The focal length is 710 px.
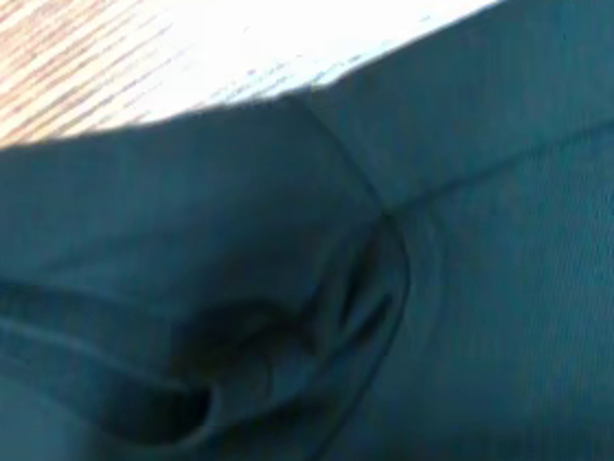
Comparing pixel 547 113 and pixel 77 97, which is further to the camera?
pixel 77 97

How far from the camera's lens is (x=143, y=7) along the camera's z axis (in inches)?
6.93

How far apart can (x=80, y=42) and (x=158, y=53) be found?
2.2cm

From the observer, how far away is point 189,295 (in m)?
0.17

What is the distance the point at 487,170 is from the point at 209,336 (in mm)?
72

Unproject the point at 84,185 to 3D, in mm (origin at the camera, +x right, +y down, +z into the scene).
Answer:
(-55, -11, 171)

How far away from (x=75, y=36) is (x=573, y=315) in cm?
13.4

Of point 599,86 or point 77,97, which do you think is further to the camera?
point 77,97

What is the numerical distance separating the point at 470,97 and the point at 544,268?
0.128ft

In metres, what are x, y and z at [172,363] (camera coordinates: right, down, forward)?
(-0.032, 0.031, 0.166)

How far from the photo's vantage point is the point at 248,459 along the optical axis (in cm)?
16.6

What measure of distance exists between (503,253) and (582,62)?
0.135 feet

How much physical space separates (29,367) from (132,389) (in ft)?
0.09

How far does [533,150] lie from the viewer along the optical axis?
0.16m

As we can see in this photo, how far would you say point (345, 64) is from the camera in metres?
0.17

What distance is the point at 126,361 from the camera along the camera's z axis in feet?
0.54

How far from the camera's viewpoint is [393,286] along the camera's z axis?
162mm

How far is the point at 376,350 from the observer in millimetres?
163

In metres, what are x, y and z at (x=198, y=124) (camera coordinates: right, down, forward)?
(-0.026, -0.025, 0.168)

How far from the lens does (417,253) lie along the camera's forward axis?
0.16 meters
